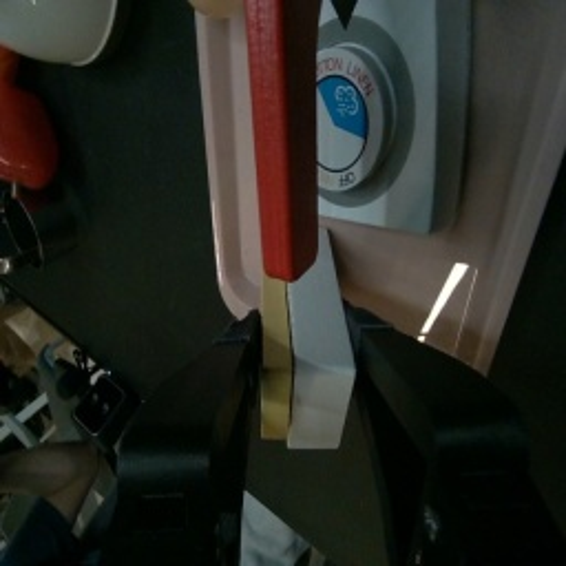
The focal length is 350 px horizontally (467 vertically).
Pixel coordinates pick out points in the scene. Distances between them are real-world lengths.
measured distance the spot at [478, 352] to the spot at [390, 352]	3.0 inches.
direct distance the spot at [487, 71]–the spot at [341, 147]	2.2 inches.
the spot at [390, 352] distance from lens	3.9 inches.
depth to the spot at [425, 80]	4.4 inches.
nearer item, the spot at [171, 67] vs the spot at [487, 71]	The spot at [487, 71].
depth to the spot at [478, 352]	5.9 inches.
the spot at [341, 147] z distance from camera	4.8 inches.
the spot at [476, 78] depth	5.0 inches.
